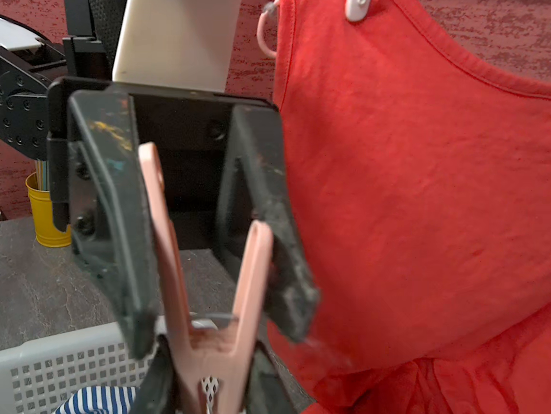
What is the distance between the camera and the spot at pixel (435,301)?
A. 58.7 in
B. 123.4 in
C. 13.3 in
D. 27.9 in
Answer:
C. 13.3 in
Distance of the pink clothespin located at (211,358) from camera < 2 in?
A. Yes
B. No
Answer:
B. No
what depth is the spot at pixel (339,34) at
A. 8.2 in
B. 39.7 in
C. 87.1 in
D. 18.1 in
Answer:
A. 8.2 in
